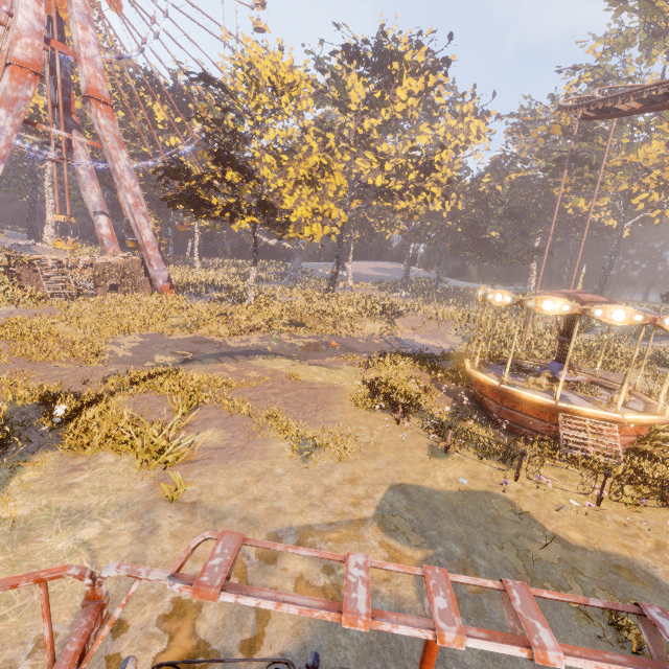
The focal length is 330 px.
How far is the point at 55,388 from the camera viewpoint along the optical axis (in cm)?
1118

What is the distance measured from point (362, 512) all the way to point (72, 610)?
518cm

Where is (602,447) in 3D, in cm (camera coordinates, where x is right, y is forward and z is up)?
(999, 1246, -423)

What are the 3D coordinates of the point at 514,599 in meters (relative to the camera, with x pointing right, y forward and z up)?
(0.65, 1.20, -0.95)

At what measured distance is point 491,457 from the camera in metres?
10.7

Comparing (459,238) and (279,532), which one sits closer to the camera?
(279,532)

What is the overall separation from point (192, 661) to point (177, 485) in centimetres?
392

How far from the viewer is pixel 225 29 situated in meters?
21.6

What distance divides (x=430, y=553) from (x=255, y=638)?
3.54 meters

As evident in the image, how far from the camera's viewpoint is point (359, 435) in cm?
1058

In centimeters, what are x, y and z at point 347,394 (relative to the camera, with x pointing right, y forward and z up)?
(56, 1426, -256)

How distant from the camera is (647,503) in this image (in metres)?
8.63

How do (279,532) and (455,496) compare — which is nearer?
(279,532)

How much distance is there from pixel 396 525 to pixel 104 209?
38388 millimetres

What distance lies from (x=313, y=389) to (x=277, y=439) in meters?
4.44

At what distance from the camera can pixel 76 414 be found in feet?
31.0

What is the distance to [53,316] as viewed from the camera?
22094 mm

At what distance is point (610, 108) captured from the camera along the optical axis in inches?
739

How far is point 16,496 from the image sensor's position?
665cm

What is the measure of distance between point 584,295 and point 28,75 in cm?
3485

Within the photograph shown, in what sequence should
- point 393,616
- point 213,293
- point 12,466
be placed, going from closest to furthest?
point 393,616 < point 12,466 < point 213,293

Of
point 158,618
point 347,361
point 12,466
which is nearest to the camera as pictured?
point 158,618
